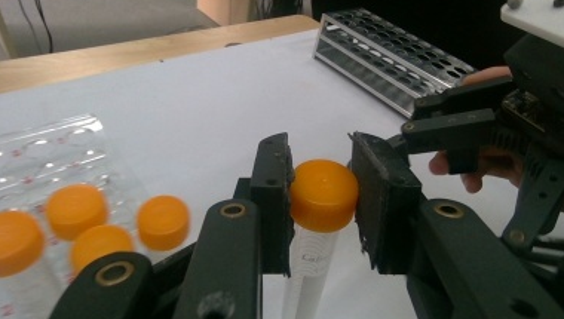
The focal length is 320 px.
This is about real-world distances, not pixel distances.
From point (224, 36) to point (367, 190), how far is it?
21.42 inches

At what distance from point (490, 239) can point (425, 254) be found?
1.4 cm

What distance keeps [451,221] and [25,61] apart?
0.517 metres

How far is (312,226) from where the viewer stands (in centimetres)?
9.7

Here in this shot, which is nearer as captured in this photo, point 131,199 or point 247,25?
point 131,199

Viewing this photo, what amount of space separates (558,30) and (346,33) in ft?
1.248

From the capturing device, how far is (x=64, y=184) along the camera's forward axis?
19.2 centimetres

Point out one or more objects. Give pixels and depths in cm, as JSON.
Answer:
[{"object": "tube", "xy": [319, 201], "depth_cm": 9.5}]

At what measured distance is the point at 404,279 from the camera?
268 mm

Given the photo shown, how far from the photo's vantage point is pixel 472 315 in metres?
0.048

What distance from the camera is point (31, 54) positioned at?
4.300ft

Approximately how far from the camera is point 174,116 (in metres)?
0.360

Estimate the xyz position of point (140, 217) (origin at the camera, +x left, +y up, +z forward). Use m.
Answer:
(0.056, -0.023, 0.129)

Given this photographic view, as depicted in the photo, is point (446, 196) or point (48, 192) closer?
point (48, 192)

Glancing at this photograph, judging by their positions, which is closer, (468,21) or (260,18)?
(468,21)

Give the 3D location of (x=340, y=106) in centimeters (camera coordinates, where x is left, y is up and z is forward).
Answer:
(-8.1, 7.4, 44.2)

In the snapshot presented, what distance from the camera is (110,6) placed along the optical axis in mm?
2011

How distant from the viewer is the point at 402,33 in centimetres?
48.2
